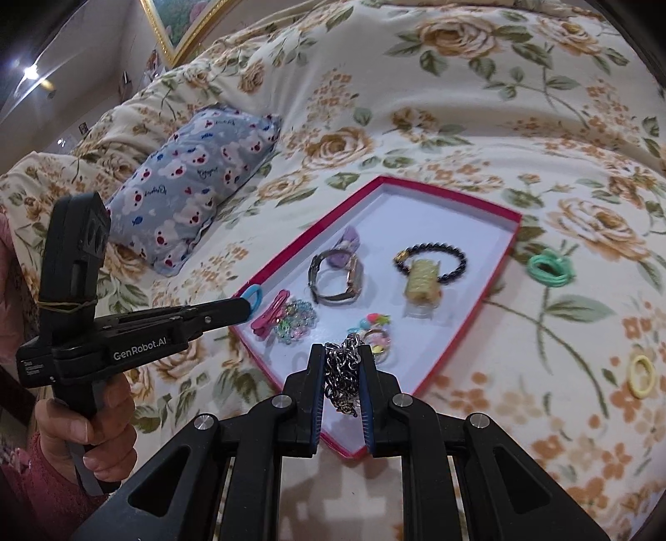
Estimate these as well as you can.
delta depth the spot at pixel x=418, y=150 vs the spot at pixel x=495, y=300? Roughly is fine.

24 centimeters

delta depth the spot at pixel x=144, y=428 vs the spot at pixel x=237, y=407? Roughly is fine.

7 centimeters

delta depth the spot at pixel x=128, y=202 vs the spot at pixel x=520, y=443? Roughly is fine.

32 centimeters

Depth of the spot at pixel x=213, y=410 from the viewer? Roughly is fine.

21 centimeters

